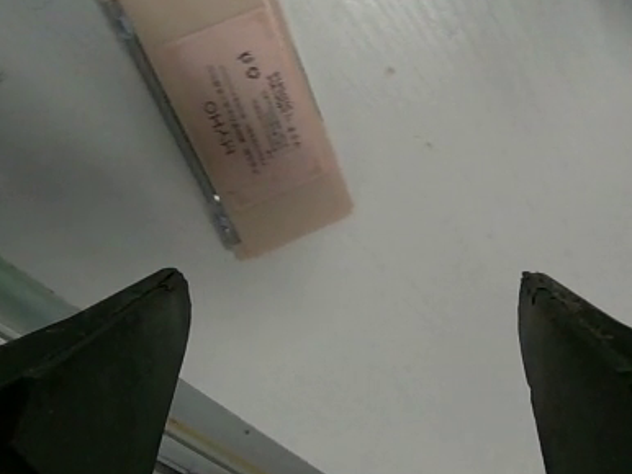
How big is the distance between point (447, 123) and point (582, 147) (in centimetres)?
6.5

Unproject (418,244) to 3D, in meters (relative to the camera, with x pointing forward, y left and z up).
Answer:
(0.260, -0.042, -0.003)

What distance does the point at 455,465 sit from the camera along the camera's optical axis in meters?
0.342

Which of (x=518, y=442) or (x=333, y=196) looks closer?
(x=333, y=196)

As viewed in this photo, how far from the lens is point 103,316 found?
11.5 centimetres

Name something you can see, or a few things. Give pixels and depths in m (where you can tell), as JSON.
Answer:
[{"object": "peach-pink flat compact", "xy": [220, 85], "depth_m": 0.198}, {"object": "metal rail", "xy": [59, 306]}]

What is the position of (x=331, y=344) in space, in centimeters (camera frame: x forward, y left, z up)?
(27.4, -0.7, -4.5)

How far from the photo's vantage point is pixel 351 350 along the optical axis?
0.279 metres

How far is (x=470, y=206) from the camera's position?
257 mm

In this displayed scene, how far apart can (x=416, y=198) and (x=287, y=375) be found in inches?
3.70

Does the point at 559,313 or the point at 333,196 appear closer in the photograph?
the point at 559,313

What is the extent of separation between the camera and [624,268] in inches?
11.84

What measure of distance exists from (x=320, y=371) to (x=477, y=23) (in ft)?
0.514

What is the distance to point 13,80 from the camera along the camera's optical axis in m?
0.191

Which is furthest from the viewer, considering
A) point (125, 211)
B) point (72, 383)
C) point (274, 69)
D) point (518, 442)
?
point (518, 442)

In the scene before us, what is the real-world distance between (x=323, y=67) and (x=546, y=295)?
12.0 centimetres

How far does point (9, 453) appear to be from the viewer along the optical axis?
0.270 feet

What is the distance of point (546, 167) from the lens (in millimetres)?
257
